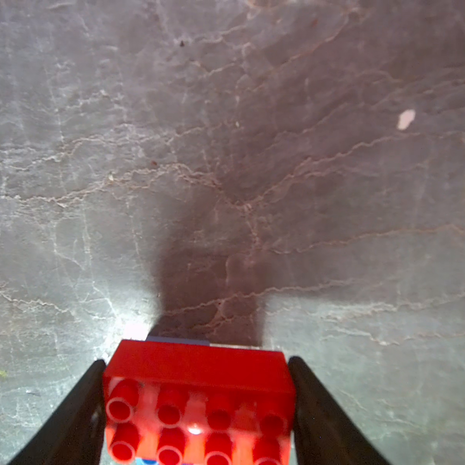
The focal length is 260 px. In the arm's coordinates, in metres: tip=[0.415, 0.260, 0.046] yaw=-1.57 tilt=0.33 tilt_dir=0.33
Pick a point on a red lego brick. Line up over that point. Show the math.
Red lego brick: at (201, 404)
Where the gripper would land: (200, 376)
Error right in the picture ~ 0.002 m
Error up in the picture ~ 0.000 m
Picture right, in the arm's axes = (cos(yaw), sin(yaw)) = (cos(-1.57), sin(-1.57)) = (0.001, -1.000)
Picture up, in the arm's axes = (-sin(yaw), cos(yaw)) = (1.000, 0.001)
Move = error right * picture right + error up * picture up = 0.002 * (0.001, -1.000) + 0.000 * (1.000, 0.001) = (0.000, -0.002) m
Goal = tip + move = (0.415, 0.260) + (0.000, -0.002) = (0.415, 0.258) m
Length of the move = sqrt(0.000**2 + (-0.002)**2) = 0.002 m
Lined up before the move (within 0.02 m)? 0.002 < 0.02, so yes
